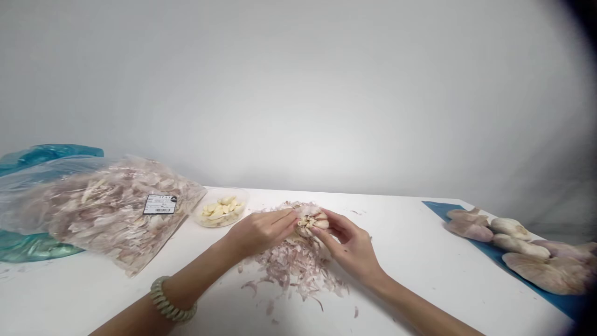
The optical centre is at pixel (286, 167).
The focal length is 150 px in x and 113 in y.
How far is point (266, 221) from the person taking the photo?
195mm

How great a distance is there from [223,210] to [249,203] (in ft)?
0.34

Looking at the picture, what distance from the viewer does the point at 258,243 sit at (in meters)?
0.19

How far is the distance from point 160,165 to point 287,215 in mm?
345

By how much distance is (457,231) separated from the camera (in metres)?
0.34

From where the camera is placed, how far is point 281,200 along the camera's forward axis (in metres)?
0.44

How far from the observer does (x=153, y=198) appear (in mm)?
270

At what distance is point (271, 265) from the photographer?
24.2 cm

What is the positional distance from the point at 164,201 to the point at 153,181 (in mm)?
57

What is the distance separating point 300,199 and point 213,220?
24.7 cm

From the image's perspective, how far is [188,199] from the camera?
1.106 ft

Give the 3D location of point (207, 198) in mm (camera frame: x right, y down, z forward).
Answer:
(-231, 119, 428)

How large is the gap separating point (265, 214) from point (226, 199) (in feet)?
0.56

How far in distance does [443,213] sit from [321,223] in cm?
45.4

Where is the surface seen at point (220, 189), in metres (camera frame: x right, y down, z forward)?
(-0.220, 0.095, 0.486)

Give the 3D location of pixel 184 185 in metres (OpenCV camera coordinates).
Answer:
(-0.238, 0.056, 0.341)

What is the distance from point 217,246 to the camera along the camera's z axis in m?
0.20

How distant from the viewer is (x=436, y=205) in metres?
0.47
